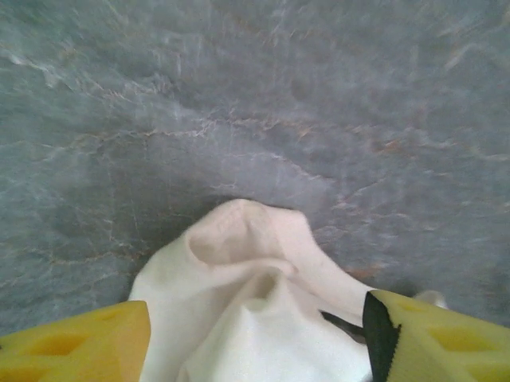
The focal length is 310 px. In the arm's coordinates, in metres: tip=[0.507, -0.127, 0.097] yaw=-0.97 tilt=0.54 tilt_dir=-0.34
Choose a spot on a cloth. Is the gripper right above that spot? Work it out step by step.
Cloth: pixel (236, 292)
Where the gripper would land: (200, 248)
Error right in the picture ≈ 0.013 m
Error up in the picture ≈ -0.020 m
Picture right, in the arm's axes = (cos(yaw), sin(yaw)) = (cos(-0.97), sin(-0.97)) = (0.565, -0.825)
Picture up, in the arm's axes = (-sin(yaw), cos(yaw)) = (0.825, 0.565)
Move = error right × picture right + error up × picture up = 0.013 × (0.565, -0.825) + (-0.020) × (0.825, 0.565) = (-0.009, -0.022) m
Goal = tip + move = (0.507, -0.127) + (-0.009, -0.022) = (0.498, -0.149) m
Distance to move = √((-0.009)² + (-0.022)²) = 0.024 m
Lined up (within 0.02 m)? 0.024 ≥ 0.02, so no
